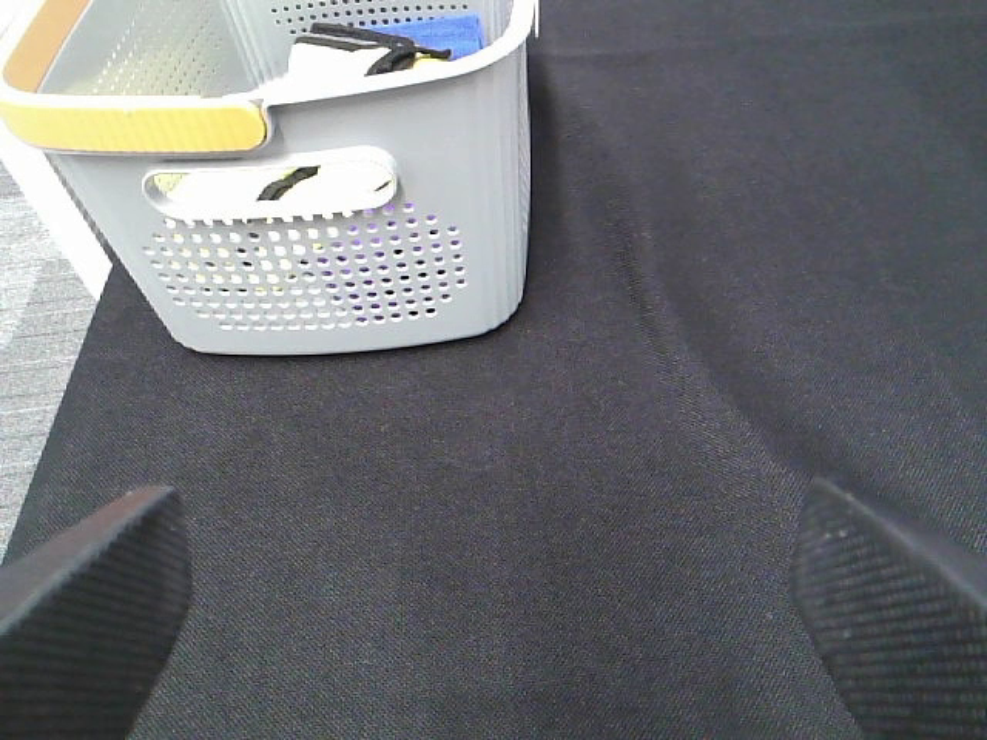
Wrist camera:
What forward distance along the approach axis separates the fingertips from the perforated basket seen at (324, 233) (millimetres)? A rough figure will do. Answer in JSON. -> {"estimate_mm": 248}
For the next grasp on the perforated basket seen at (324, 233), shift left or shift right? Answer in JSON. -> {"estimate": "left"}
